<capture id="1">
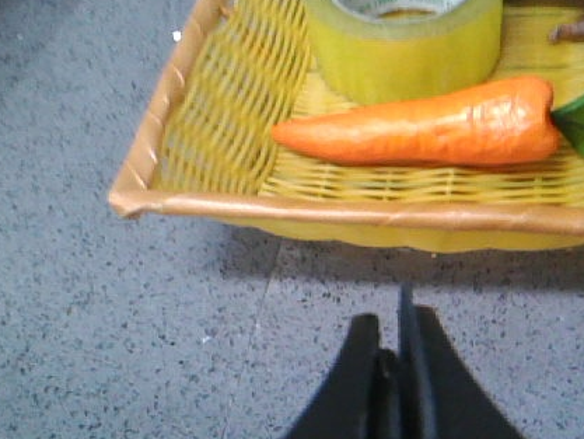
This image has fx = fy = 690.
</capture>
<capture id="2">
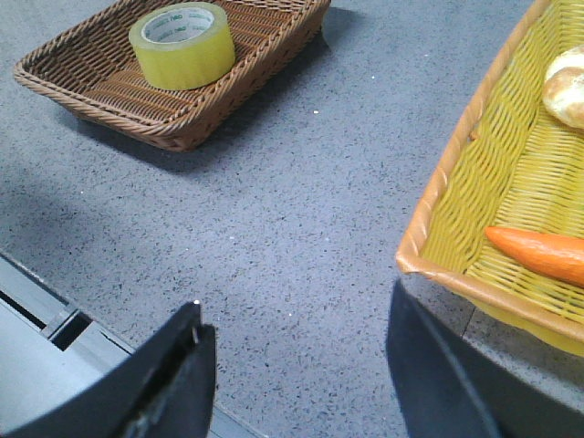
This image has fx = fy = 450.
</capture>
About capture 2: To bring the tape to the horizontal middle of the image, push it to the right.
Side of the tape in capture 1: right.
